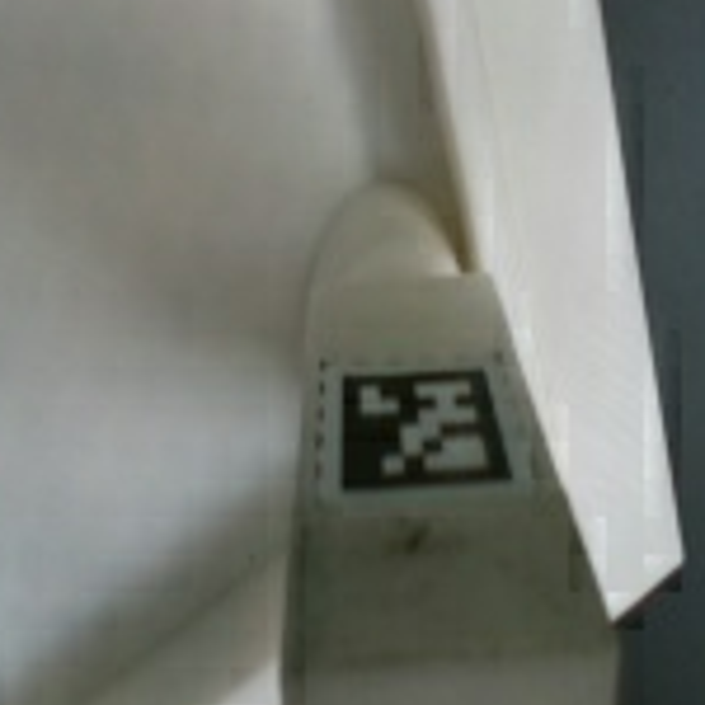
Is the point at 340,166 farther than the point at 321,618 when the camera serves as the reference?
Yes

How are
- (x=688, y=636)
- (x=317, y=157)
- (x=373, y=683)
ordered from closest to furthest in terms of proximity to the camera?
(x=373, y=683)
(x=317, y=157)
(x=688, y=636)

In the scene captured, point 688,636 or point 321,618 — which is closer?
point 321,618

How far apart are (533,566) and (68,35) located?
11.1cm

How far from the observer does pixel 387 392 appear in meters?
0.093

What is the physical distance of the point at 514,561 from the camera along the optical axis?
73 mm

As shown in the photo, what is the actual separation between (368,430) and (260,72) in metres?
0.073

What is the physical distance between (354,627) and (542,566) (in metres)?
0.019

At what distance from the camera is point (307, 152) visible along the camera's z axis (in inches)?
5.98

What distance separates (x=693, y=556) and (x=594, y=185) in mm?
80

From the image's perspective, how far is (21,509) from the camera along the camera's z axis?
0.162 meters

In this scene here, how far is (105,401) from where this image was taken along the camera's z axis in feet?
0.522

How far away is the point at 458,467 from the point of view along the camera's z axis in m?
0.083

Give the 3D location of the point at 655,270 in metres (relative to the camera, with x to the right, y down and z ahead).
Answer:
(0.069, -0.011, 0.167)

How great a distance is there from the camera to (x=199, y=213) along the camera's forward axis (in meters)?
0.153

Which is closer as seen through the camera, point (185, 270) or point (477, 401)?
point (477, 401)

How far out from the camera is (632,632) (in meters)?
0.185

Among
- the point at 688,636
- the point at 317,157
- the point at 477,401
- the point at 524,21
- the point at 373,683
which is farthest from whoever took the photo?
the point at 688,636

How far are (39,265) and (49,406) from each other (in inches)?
0.68

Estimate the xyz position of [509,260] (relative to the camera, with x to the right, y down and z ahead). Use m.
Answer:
(0.028, -0.009, 0.133)

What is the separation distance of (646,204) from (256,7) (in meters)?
0.088

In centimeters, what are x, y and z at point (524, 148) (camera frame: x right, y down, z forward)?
(3.0, -2.0, 13.0)

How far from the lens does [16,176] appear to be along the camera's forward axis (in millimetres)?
149
